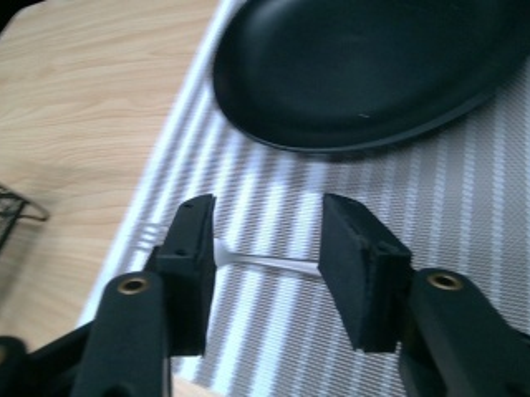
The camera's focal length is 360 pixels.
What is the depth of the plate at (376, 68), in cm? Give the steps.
Real size ≈ 18.2 cm
Opposite edges: (214, 76), (512, 76)
Apparent size = 512 - 214 = 298 px
Depth = focal length · real size / apparent size = 360 · 18.2 / 298 = 22.0 cm
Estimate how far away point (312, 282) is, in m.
0.19
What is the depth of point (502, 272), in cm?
15.8
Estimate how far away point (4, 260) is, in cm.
32.3
